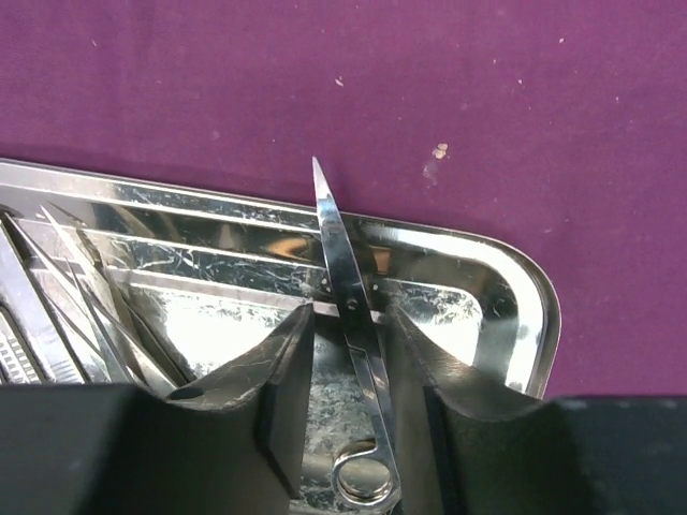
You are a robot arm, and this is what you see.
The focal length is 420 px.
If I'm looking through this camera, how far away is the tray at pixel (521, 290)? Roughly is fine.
147 millimetres

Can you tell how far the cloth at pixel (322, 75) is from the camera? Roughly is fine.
135 millimetres

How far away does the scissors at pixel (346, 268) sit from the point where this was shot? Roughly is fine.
147 millimetres

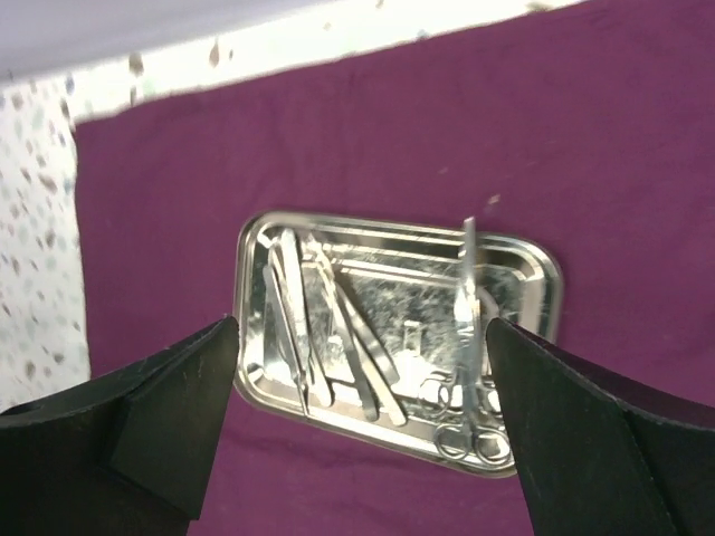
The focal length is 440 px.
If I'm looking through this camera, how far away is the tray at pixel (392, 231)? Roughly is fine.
317 millimetres

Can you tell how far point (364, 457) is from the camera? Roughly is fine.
341 millimetres

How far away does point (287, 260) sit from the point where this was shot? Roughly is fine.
353 millimetres

